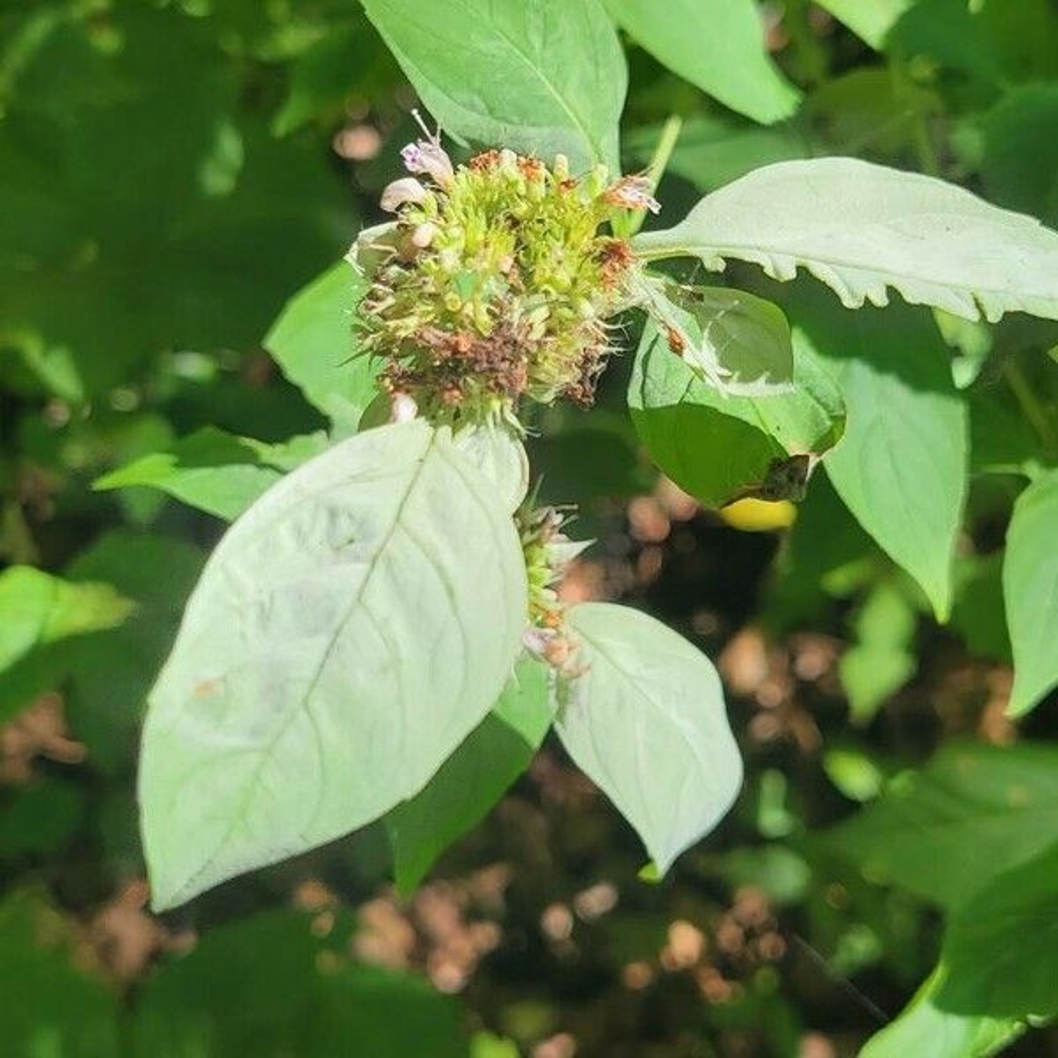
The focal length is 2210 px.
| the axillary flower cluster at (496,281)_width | 0.028 meters |
